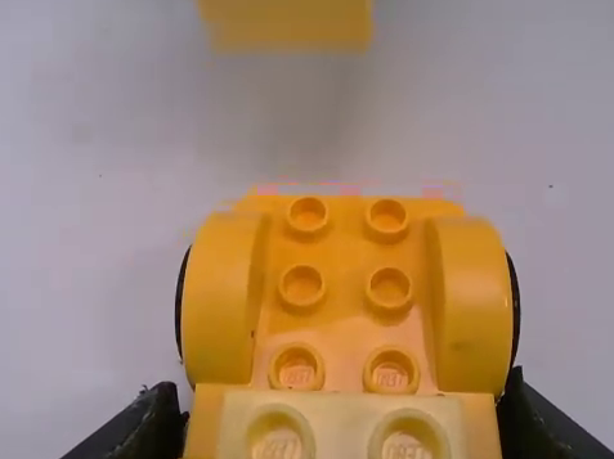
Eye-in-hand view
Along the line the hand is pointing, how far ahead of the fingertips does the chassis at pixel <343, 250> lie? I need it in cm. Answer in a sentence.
Counting only the direction the gripper points, the chassis at pixel <343, 250> is ahead of the jaw tips by 1.8 cm.
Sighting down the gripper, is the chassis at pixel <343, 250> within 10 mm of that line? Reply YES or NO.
NO
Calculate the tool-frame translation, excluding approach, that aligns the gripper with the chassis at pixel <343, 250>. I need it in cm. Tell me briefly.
Go 0.2 cm right and 2.5 cm up.
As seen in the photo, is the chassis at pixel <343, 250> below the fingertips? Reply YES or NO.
NO.
